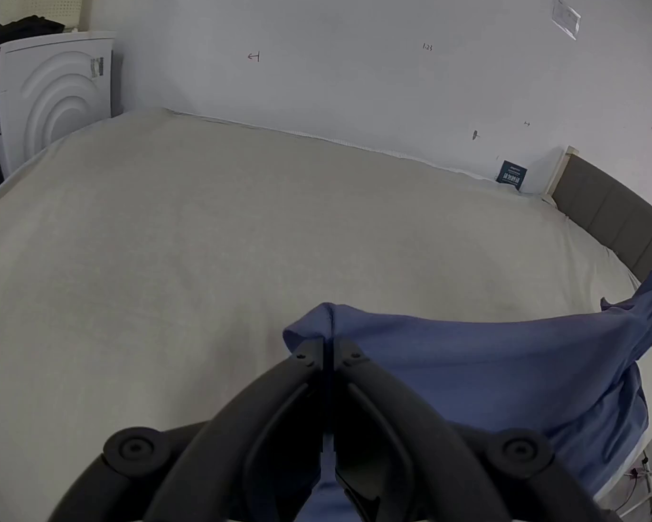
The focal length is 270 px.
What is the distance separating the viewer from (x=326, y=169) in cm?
66.6

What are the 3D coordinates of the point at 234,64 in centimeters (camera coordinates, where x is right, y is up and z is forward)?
(-35.9, 73.8, 80.5)

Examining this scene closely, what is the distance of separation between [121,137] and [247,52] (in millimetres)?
570

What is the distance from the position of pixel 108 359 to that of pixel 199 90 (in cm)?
106.0

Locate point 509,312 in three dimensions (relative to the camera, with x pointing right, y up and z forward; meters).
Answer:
(0.313, -0.098, 0.394)

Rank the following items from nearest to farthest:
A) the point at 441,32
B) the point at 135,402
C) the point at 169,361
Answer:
the point at 135,402 → the point at 169,361 → the point at 441,32

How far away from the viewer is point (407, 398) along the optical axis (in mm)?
70

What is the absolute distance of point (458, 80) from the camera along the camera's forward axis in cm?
84.0

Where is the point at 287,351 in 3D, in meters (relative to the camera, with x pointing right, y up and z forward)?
(-0.040, -0.097, 0.277)

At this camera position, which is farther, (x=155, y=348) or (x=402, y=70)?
(x=402, y=70)

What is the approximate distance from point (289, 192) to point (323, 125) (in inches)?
23.91

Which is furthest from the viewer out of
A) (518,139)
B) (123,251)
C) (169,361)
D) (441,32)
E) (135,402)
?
(518,139)

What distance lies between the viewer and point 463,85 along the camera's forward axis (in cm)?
85.2

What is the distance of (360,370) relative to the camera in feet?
0.282

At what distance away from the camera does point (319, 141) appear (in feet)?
2.823

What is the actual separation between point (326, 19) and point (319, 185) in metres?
0.708

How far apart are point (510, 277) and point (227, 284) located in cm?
51.9

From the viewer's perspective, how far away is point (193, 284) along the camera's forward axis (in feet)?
1.005

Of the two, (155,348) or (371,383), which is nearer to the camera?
(371,383)

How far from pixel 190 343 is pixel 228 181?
359 millimetres

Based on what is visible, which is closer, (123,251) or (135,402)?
(135,402)

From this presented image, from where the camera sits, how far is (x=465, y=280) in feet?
1.425

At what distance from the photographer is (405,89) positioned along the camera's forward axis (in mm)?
879
